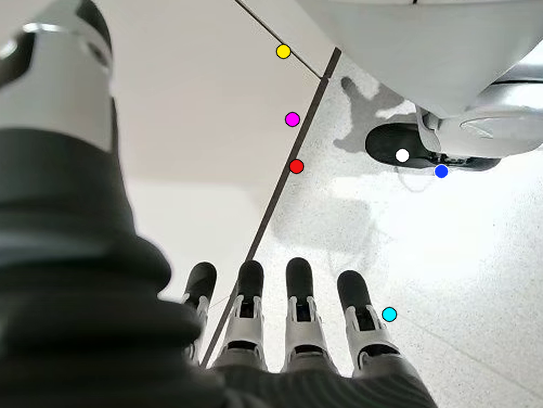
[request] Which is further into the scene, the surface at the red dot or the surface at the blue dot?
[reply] surface at the red dot
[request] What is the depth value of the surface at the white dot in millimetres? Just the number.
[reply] 515
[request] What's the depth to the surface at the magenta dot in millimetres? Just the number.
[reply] 495
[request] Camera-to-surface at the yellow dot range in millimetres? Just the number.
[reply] 394
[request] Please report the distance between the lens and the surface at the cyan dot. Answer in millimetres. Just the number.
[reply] 573
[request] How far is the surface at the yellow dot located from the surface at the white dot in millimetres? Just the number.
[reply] 241
